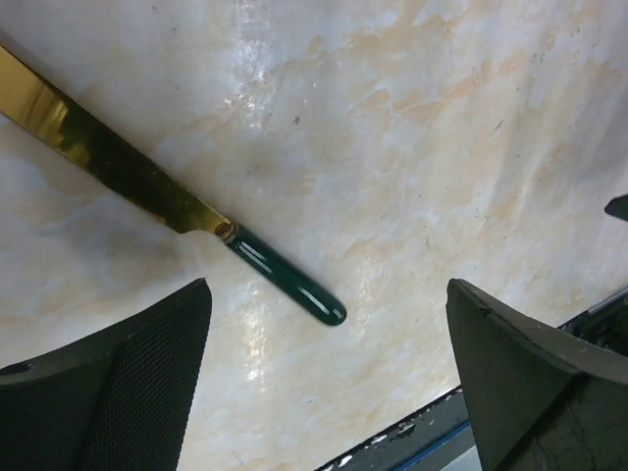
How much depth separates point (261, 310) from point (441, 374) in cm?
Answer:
13.8 cm.
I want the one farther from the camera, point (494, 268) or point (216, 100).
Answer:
Point (494, 268).
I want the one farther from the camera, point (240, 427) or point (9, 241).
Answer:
Point (240, 427).
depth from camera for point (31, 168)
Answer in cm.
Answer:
11.7 cm.
